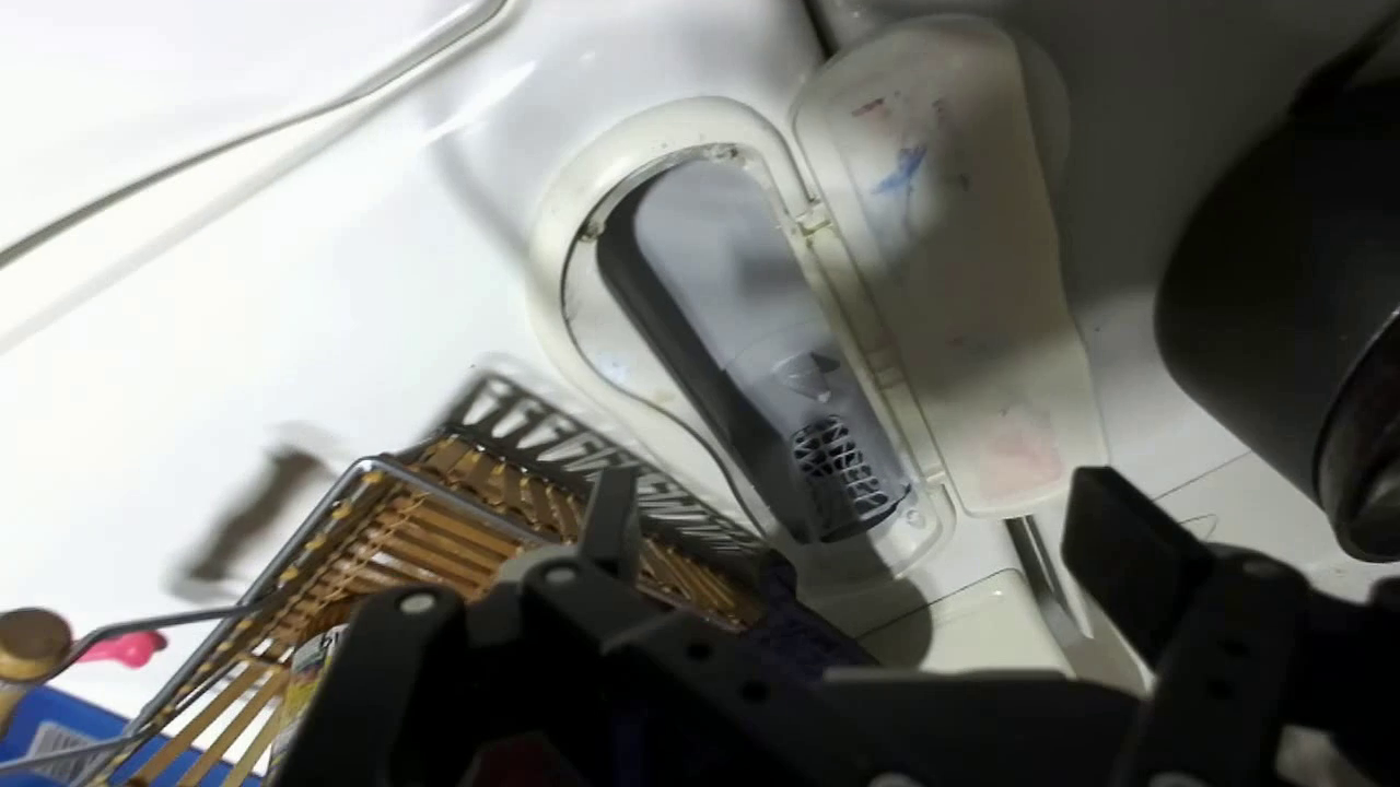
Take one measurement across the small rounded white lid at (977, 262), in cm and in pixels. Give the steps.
Actual span ≈ 8.6 cm
Edges: (873, 303), (1056, 233)
Apparent span = √((1056 − 873)² + (303 − 233)²) = 196 px
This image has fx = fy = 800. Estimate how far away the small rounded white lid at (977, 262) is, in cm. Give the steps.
Distance = focal length × actual span / apparent span = 800 × 8.6 / 196 = 35.1 cm
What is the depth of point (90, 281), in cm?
31.7
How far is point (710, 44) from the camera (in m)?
0.306
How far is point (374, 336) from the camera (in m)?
0.352
